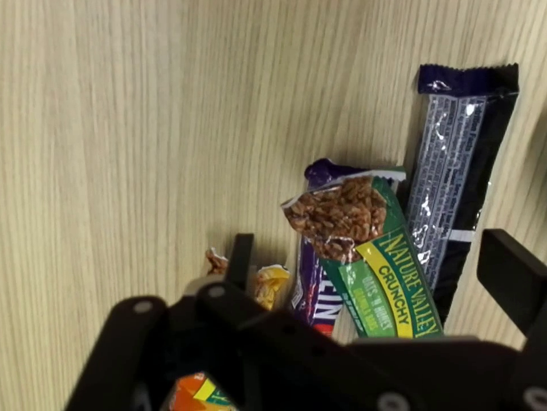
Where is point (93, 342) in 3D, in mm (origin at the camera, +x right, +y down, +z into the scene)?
(-123, 93, 289)

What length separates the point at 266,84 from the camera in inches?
8.42

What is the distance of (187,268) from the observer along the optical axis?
259 mm

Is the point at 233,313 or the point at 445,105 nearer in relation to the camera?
the point at 233,313

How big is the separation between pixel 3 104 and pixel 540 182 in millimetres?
294

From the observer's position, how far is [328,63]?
0.676 feet

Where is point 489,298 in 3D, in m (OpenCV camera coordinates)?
(0.126, 0.054, 0.239)

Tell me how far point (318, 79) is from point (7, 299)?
250mm

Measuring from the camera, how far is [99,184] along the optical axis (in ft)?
0.809

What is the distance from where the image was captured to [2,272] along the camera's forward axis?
27.9 cm

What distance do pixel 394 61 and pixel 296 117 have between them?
55 mm

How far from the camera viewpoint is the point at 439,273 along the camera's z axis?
21.7 centimetres

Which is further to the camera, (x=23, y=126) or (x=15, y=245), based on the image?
(x=15, y=245)

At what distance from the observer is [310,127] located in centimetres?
21.8

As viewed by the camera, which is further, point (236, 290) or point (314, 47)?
point (314, 47)

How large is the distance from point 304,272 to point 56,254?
16.0cm

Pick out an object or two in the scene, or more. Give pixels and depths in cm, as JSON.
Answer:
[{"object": "purple bar", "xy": [312, 285], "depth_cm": 21.8}, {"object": "dark bar", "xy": [448, 170], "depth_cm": 19.9}]

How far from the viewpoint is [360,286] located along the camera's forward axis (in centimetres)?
19.5
